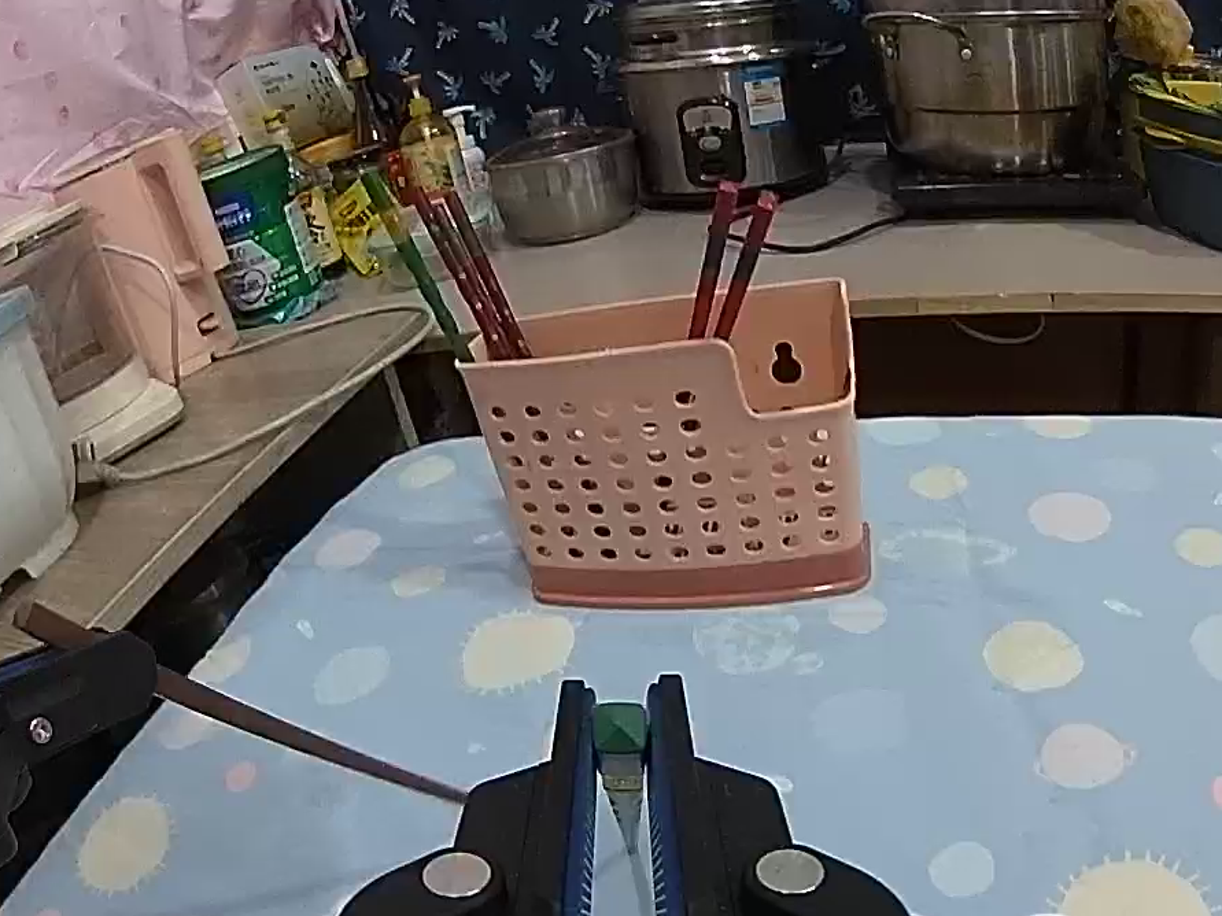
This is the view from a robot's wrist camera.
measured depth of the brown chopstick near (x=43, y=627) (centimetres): 16.3
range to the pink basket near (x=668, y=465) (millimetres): 403
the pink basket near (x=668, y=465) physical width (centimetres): 17.9
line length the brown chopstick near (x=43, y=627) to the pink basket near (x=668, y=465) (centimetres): 29.0
